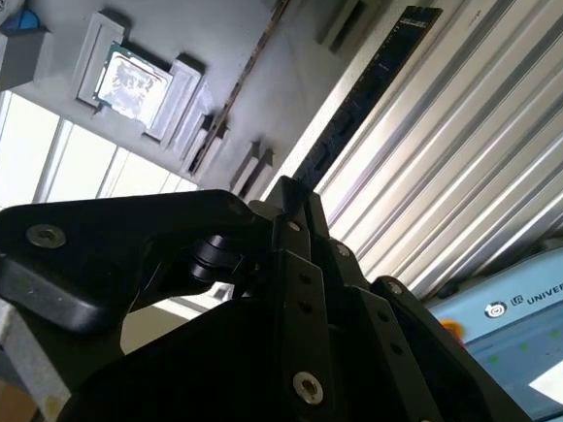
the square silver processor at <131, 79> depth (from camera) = 225 mm.
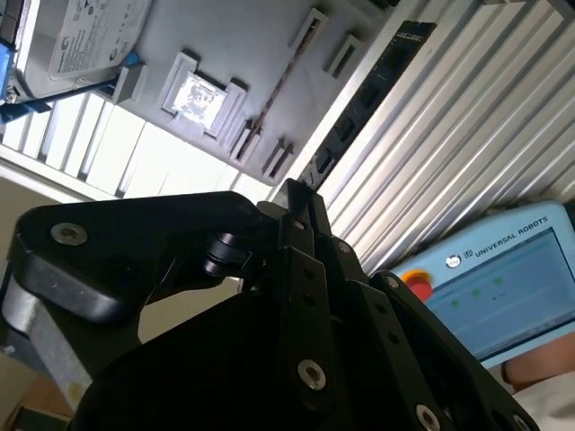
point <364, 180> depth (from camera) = 377 mm.
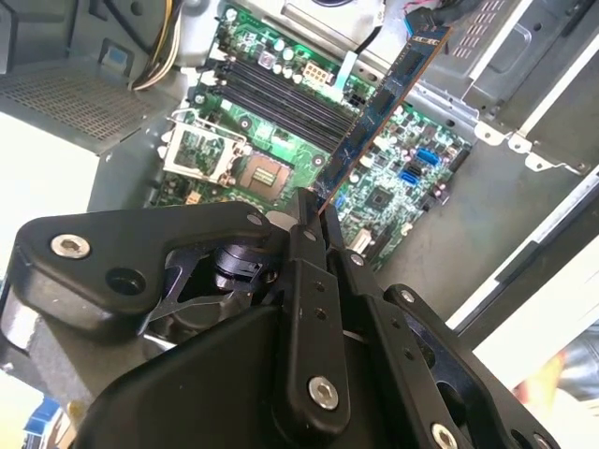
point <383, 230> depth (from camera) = 383 mm.
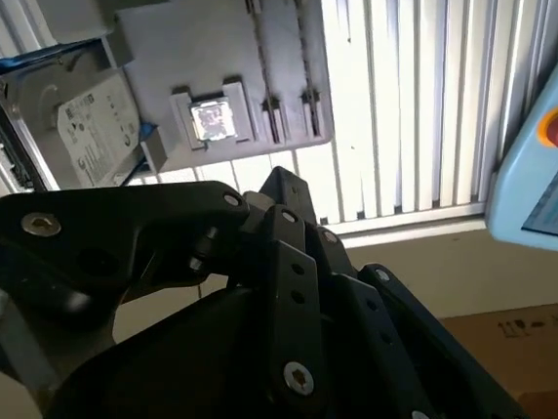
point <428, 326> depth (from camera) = 99 mm.
